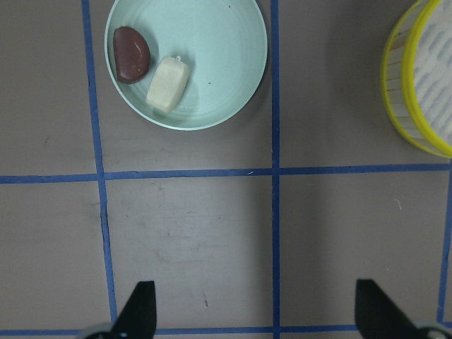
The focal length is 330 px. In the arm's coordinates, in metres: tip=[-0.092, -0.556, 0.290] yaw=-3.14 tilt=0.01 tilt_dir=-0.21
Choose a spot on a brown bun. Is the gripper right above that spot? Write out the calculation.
Brown bun: pixel (131, 54)
Where the gripper would land: (241, 188)
Error right in the picture ~ -0.129 m
Error up in the picture ~ 0.171 m
Picture right, in the arm's axes = (cos(yaw), sin(yaw)) = (cos(-3.14), sin(-3.14)) = (-1.000, -0.002)
Picture up, in the arm's axes = (-sin(yaw), cos(yaw)) = (0.002, -1.000)
Move = error right * picture right + error up * picture up = -0.129 * (-1.000, -0.002) + 0.171 * (0.002, -1.000) = (0.129, -0.171) m
New position = tip + move = (-0.092, -0.556) + (0.129, -0.171) = (0.037, -0.727) m
Length of the move = sqrt(0.129**2 + (-0.171)**2) = 0.214 m
Lined up (within 0.02 m)? 0.214 >= 0.02, so no
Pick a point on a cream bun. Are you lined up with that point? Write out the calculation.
Cream bun: pixel (169, 83)
Where the gripper would land: (241, 188)
Error right in the picture ~ -0.086 m
Error up in the picture ~ 0.137 m
Picture right, in the arm's axes = (cos(yaw), sin(yaw)) = (cos(-3.14), sin(-3.14)) = (-1.000, -0.002)
Picture up, in the arm's axes = (-sin(yaw), cos(yaw)) = (0.002, -1.000)
Move = error right * picture right + error up * picture up = -0.086 * (-1.000, -0.002) + 0.137 * (0.002, -1.000) = (0.086, -0.137) m
New position = tip + move = (-0.092, -0.556) + (0.086, -0.137) = (-0.006, -0.693) m
Length of the move = sqrt(0.086**2 + (-0.137)**2) = 0.162 m
Lined up (within 0.02 m)? 0.162 >= 0.02, so no
